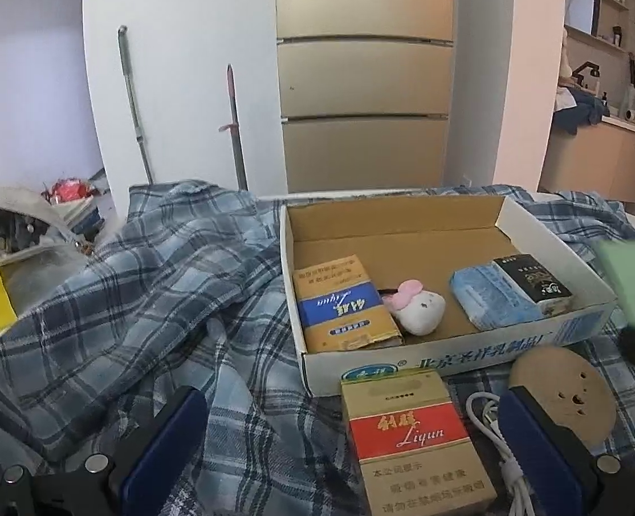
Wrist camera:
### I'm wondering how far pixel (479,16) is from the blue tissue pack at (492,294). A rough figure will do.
140 cm

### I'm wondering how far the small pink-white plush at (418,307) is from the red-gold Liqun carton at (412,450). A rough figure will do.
10 cm

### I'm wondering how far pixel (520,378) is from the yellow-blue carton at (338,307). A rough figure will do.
12 cm

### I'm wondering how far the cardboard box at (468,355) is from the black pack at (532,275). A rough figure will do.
11 cm

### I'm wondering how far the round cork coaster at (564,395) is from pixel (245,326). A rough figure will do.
22 cm

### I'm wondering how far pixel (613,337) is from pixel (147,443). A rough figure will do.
32 cm

